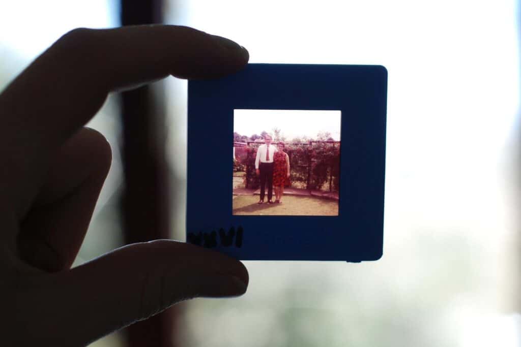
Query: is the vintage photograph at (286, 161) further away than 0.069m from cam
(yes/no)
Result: yes
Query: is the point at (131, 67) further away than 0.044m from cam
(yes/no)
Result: yes
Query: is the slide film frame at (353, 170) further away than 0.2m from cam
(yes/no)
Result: no
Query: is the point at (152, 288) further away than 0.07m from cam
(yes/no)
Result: yes
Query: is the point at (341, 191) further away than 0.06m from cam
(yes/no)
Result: yes
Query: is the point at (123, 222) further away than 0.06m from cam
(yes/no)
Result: yes
